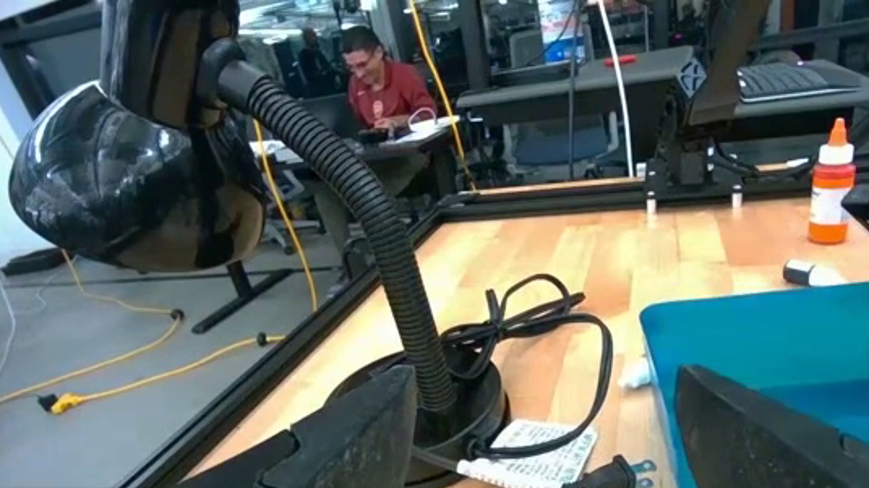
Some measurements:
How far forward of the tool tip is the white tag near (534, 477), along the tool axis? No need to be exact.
about 0.13 m
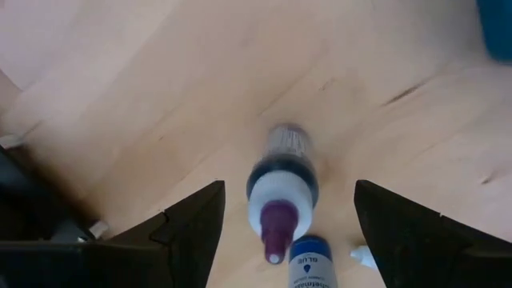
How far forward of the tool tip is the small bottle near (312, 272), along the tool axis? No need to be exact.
about 0.04 m
